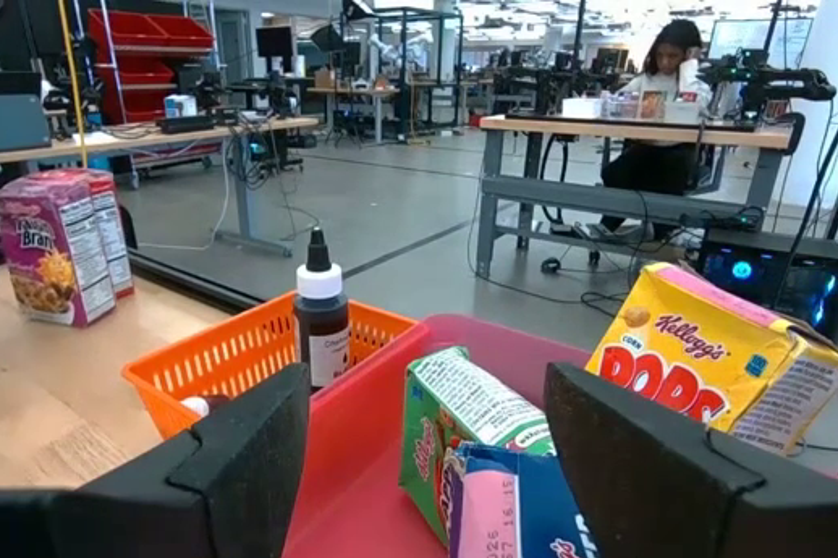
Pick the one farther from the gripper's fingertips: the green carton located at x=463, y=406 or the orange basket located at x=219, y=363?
orange basket
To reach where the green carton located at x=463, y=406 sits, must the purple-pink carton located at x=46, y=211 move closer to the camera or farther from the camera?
closer
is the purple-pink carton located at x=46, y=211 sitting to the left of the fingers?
yes
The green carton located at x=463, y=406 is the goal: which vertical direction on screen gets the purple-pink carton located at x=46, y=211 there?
down
